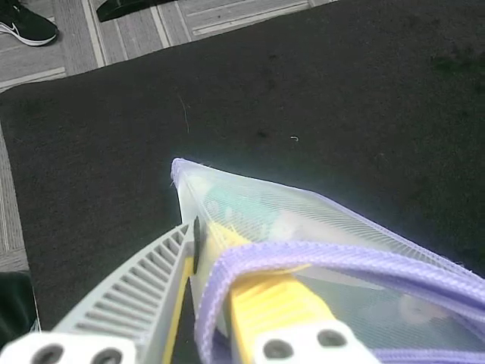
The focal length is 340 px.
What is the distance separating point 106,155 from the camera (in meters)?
0.320

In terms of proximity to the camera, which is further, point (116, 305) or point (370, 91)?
point (370, 91)

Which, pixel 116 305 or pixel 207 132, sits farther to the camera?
pixel 207 132

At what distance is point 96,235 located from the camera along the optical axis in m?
0.293

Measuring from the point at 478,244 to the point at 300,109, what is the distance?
19.2 cm

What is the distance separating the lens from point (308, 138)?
327 millimetres

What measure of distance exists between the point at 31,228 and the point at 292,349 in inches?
11.45

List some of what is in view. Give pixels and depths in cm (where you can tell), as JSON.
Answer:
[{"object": "floor", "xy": [114, 30], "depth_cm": 114.4}, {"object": "pouch", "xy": [318, 220]}]

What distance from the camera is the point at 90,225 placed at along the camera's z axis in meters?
0.296

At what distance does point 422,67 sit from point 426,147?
0.304 feet

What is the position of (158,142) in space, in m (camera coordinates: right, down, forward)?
(-0.071, -0.032, 0.324)

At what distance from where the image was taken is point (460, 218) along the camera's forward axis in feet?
0.978

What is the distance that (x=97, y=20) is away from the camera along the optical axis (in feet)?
3.809

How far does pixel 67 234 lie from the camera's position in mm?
292

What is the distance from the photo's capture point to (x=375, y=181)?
31.2 cm

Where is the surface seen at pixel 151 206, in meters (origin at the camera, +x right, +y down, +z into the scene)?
(-0.072, 0.025, 0.302)

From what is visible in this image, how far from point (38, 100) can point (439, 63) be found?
40.8cm
